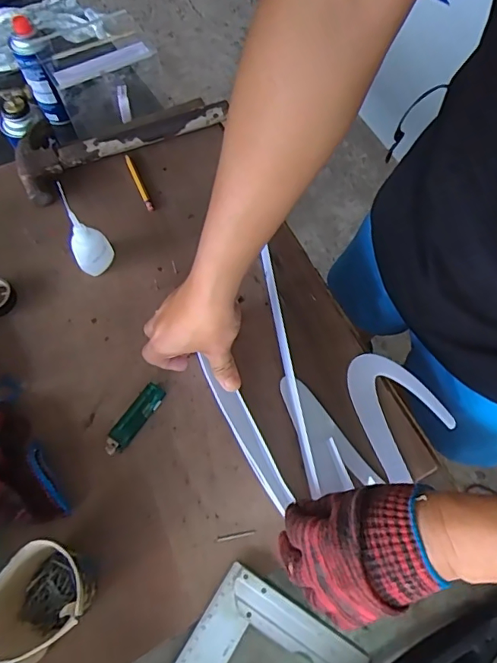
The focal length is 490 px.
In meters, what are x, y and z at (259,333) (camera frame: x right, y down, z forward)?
(0.014, 0.001, 0.584)

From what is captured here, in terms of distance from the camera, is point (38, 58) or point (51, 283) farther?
point (38, 58)

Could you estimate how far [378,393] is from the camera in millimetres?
551

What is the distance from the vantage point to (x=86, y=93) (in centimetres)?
70.7

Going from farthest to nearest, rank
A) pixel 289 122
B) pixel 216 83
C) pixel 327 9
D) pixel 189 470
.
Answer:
pixel 216 83 > pixel 189 470 > pixel 289 122 > pixel 327 9

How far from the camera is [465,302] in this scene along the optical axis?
18.23 inches

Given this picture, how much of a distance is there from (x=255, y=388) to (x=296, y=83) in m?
0.350

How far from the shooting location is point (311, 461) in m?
0.515

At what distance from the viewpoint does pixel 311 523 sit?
408mm

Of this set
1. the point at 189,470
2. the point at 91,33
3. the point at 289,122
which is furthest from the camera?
the point at 91,33

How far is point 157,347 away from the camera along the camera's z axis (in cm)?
48.3

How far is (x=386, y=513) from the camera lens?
14.99 inches

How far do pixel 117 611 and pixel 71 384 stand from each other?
22.6 cm

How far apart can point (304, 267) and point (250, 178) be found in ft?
0.885

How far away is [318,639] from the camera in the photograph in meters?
0.472

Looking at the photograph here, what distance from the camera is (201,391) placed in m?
0.558

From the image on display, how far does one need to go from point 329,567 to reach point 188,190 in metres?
0.480

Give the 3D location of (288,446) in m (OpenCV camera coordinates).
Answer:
(0.045, 0.124, 0.545)

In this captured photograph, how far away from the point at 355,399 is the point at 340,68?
1.163 feet

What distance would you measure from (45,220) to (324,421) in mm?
434

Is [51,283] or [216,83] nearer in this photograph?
[51,283]

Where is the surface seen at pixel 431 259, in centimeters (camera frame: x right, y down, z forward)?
(18.1, -7.1, 46.5)

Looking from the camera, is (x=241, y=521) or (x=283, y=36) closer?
(x=283, y=36)
